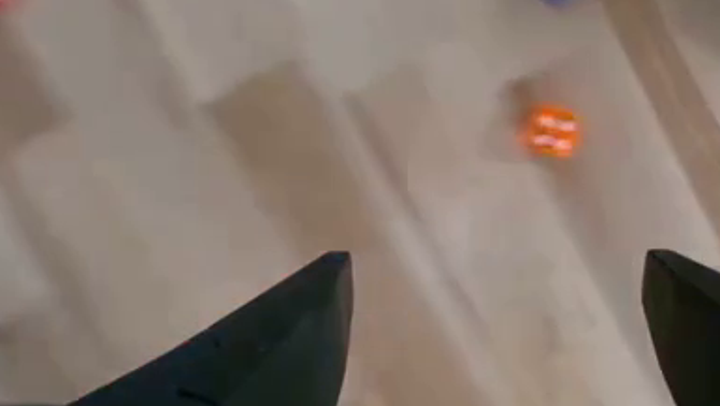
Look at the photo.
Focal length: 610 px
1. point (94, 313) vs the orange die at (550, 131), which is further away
point (94, 313)
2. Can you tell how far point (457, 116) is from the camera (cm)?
approximately 20.5 centimeters
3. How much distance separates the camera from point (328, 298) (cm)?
approximately 9.0 centimeters
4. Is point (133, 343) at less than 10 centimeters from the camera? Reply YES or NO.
NO
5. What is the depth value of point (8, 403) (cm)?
approximately 25.9 centimeters
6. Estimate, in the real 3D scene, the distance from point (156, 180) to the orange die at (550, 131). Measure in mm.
approximately 140 millimeters
